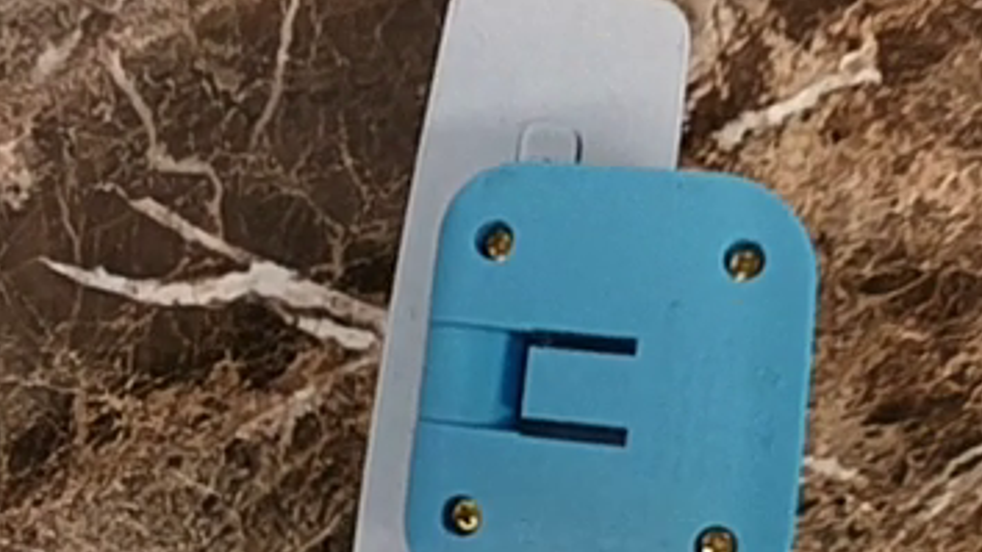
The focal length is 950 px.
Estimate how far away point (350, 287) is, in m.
0.18
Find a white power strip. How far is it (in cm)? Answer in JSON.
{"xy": [564, 73], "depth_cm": 16.0}
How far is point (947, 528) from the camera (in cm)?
18.6
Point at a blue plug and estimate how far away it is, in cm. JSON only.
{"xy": [619, 350], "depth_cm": 13.5}
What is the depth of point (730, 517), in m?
0.13
